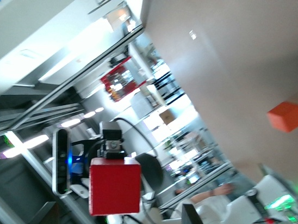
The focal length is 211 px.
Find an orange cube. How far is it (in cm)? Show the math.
Pixel: (287, 117)
Endpoints: (280, 103), (296, 127)
Apparent size = √((296 - 280)² + (127 - 103)²) = 29 px
Physical size ≈ 6.9 cm
Distance from the camera = focal length × physical size / apparent size = 211 × 6.9 / 29 = 50.2 cm
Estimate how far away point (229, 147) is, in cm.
131.6
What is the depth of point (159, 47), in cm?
132.7
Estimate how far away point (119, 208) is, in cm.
23.8
